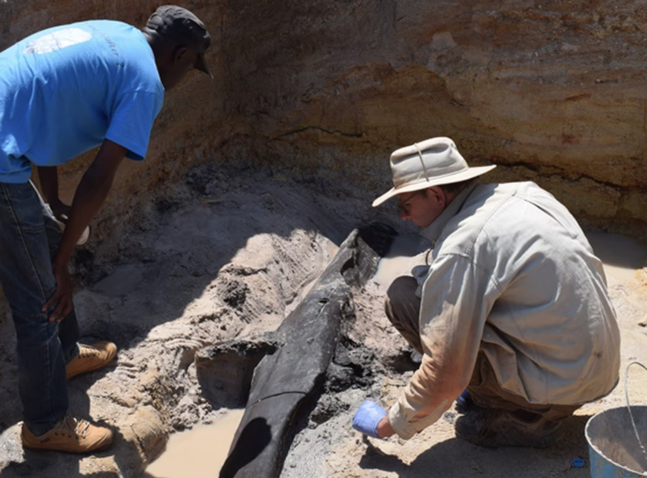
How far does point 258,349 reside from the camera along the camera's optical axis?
13.3 feet

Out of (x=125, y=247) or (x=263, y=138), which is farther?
(x=263, y=138)

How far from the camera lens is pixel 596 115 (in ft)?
18.1

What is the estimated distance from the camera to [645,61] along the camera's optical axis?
5.29m

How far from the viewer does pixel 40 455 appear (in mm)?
3352

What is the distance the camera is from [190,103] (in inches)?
226

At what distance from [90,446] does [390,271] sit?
8.19 feet

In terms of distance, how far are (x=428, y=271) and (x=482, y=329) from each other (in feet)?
1.14

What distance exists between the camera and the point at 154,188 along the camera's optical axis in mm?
5422

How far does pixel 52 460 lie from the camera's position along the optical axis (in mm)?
3342

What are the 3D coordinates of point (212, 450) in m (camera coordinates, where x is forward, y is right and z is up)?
(3.75, -0.54, -1.03)

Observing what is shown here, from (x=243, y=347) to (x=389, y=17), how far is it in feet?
9.90

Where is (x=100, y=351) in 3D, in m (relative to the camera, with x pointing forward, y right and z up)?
(3.84, -1.11, -0.56)

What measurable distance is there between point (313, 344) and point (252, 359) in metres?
0.38

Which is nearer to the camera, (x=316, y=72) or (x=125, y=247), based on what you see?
(x=125, y=247)

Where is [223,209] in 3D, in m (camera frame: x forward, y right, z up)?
(5.50, -0.71, 0.21)

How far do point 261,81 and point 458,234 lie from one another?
385cm

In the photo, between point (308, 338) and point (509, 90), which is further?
point (509, 90)

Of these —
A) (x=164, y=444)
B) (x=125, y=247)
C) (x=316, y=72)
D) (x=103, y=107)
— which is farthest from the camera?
(x=316, y=72)

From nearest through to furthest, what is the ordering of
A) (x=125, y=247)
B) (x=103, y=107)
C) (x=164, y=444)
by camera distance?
(x=103, y=107) < (x=164, y=444) < (x=125, y=247)

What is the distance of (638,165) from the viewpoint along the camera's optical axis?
18.2ft

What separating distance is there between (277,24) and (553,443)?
4084mm

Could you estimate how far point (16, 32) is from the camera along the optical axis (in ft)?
13.6
